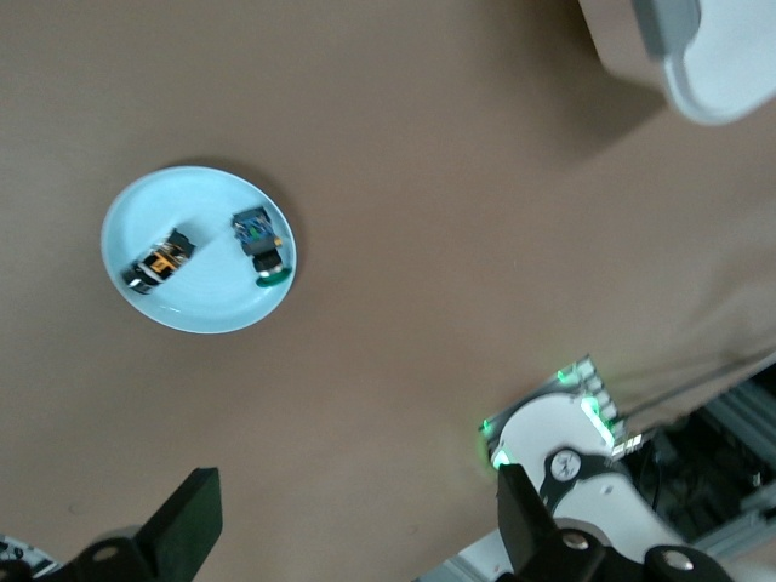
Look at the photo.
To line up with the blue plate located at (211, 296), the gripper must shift left.
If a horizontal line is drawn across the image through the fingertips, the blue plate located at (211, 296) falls above it.
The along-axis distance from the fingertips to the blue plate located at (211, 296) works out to 36.3cm.
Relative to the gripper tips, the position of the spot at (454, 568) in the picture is lower.
